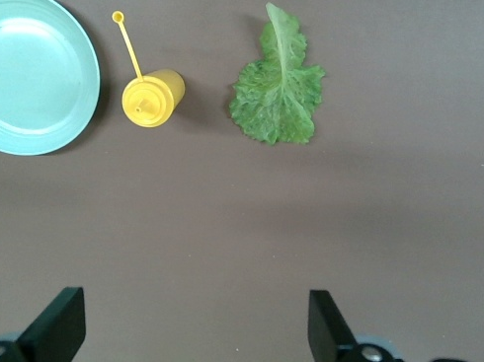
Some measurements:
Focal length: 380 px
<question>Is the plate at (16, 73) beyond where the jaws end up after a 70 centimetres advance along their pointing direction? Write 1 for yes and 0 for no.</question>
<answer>0</answer>
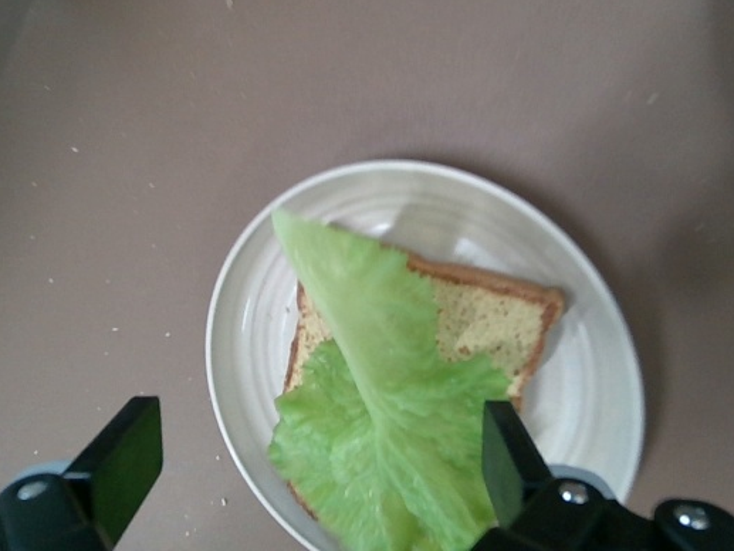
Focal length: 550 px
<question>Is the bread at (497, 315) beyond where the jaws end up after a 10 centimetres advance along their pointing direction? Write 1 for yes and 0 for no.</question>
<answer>0</answer>
